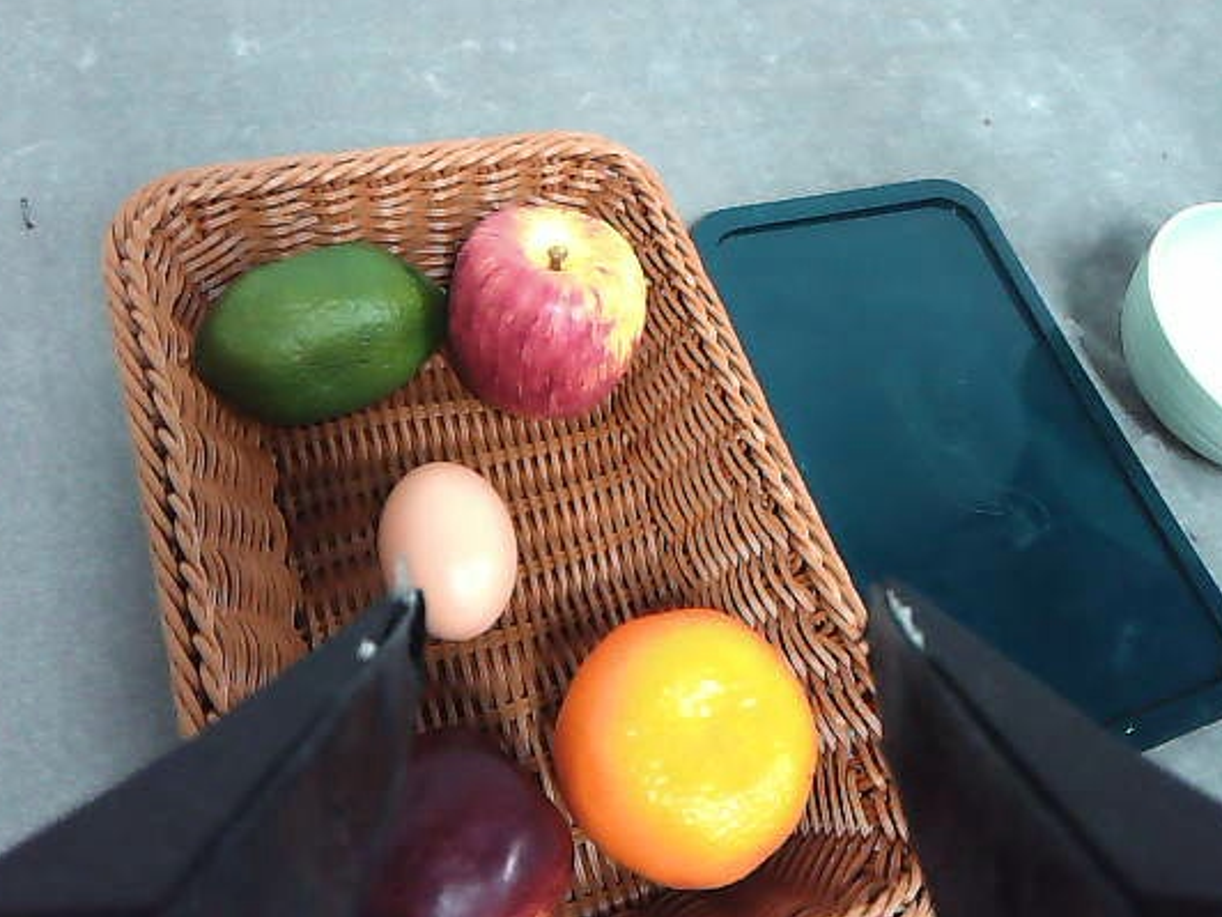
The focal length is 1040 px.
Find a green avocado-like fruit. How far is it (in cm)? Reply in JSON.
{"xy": [329, 327], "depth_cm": 34.5}
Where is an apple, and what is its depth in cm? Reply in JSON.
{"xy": [547, 297], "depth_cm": 34.8}
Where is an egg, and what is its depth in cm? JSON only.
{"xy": [446, 527], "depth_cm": 33.1}
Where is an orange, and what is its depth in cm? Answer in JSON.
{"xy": [685, 725], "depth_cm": 29.6}
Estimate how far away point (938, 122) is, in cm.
56.7
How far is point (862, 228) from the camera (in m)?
0.506
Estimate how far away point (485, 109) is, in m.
0.497
